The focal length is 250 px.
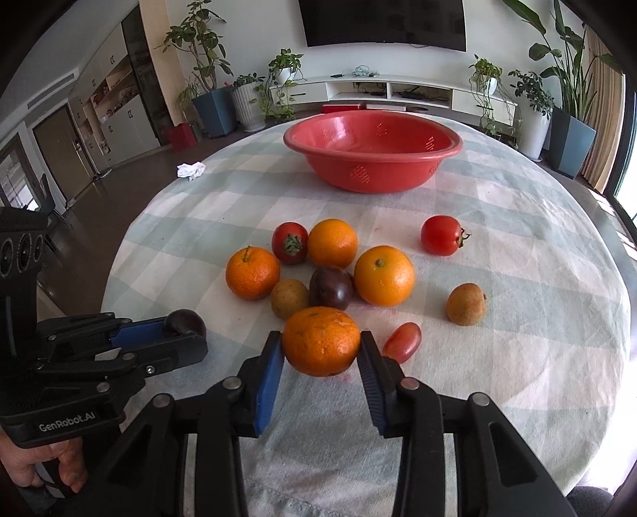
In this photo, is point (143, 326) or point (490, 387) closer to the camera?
point (490, 387)

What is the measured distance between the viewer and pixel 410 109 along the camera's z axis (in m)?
1.577

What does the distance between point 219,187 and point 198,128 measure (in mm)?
2739

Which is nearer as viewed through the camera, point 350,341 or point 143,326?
point 350,341

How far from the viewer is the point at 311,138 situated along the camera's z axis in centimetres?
27.2

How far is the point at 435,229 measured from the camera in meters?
0.165

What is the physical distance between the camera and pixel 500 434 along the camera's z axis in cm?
4.7

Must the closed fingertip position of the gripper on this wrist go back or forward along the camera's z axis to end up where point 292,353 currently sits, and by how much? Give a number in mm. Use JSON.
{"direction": "back", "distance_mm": 21}

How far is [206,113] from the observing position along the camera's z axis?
1.892 m

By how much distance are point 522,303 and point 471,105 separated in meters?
1.906

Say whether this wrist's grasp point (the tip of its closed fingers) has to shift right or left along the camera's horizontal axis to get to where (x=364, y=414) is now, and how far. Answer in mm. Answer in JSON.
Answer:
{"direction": "right", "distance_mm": 23}

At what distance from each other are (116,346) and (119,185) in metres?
3.376

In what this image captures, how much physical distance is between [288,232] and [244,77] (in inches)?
93.61

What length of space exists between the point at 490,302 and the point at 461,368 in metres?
0.057

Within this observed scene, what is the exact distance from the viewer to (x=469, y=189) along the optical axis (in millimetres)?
230

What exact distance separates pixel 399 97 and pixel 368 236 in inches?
79.36

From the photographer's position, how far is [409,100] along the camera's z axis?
1.460m

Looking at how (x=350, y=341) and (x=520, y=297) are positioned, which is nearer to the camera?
(x=350, y=341)

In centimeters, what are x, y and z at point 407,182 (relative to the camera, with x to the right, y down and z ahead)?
(8.3, -8.8, 20.6)

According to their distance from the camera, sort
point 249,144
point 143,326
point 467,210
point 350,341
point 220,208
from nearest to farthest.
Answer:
point 350,341 < point 143,326 < point 467,210 < point 220,208 < point 249,144

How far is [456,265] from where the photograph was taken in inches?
6.64

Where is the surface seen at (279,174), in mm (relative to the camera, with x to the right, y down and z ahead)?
(-52, -132, 294)

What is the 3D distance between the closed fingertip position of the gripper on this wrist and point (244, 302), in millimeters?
74

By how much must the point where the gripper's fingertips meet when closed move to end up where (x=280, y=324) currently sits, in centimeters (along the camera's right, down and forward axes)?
(-2.7, -0.4, 3.0)

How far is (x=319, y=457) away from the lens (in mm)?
101

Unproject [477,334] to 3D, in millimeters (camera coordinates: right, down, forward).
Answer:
(103, 38, 132)

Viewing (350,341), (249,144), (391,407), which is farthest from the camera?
(249,144)
